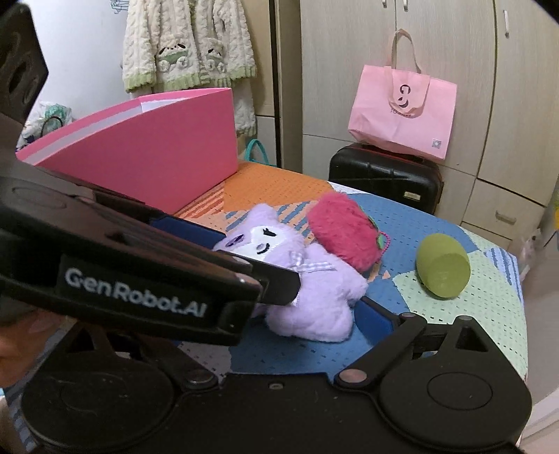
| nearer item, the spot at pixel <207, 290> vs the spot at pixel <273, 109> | The spot at pixel <207, 290>. |
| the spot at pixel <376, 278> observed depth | 18.3 centimetres. |
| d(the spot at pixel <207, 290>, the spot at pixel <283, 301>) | 6.8 centimetres. |
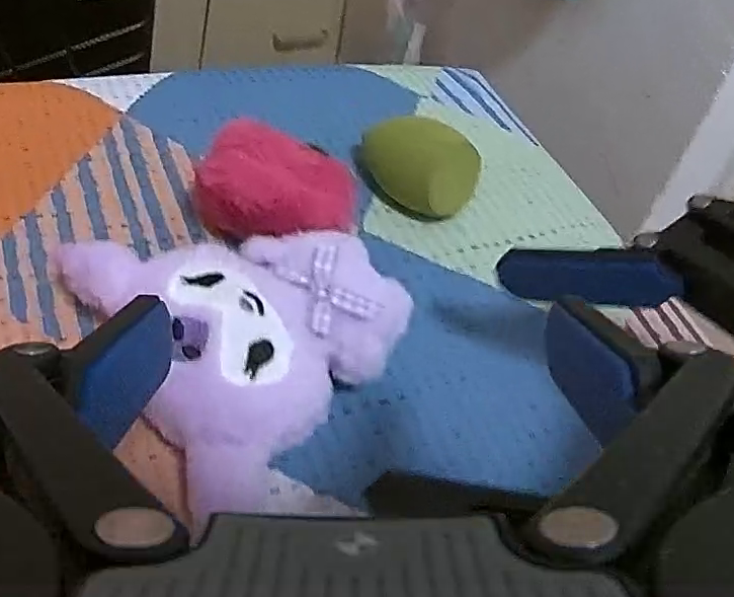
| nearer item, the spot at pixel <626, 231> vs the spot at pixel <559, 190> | The spot at pixel <559, 190>. |
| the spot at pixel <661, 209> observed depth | 85.5 centimetres. |
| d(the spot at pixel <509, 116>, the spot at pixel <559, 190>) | 6.5 centimetres. |
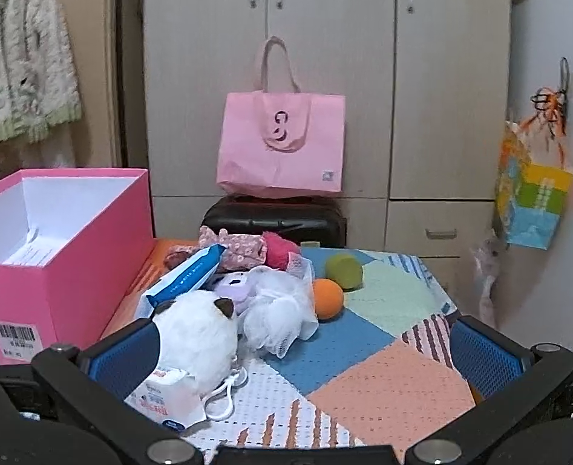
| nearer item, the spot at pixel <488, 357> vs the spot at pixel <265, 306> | The spot at pixel <488, 357>. |
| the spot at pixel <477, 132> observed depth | 121.9 centimetres. |
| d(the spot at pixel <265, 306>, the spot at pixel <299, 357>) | 5.5 centimetres. |
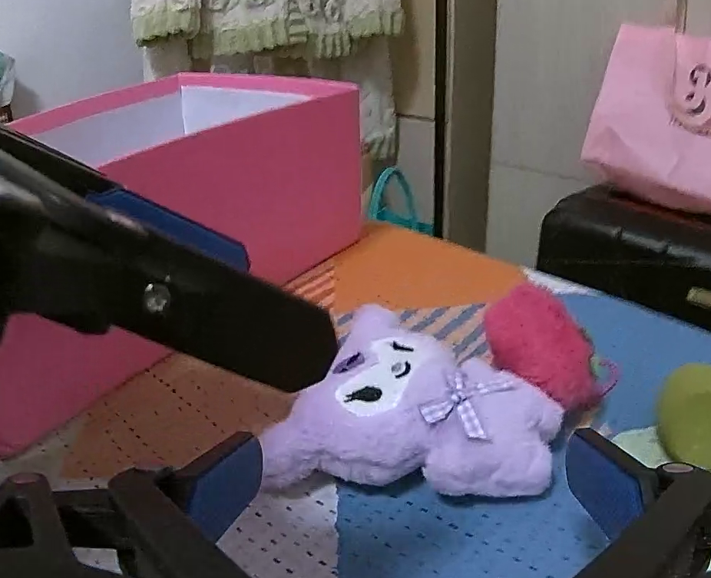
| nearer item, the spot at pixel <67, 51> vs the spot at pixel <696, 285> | The spot at pixel <696, 285>. |
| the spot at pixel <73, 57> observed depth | 134.6 centimetres. |
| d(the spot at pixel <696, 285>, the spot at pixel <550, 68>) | 47.8 centimetres. |
